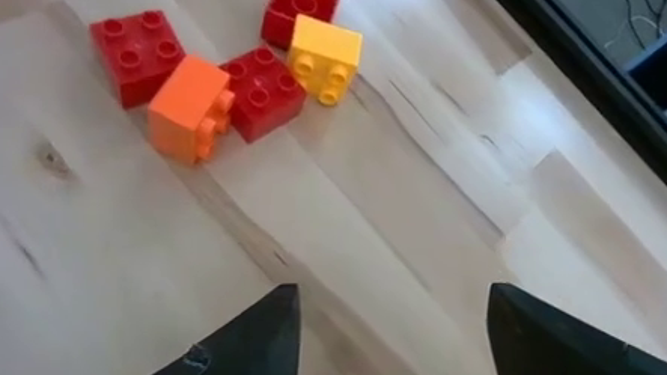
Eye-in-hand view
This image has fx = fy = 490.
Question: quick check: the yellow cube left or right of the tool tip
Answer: My answer: left.

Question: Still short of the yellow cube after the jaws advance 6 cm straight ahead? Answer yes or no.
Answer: Yes.

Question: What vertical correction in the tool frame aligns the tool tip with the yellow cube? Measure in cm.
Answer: Roughly 5.4 cm up.

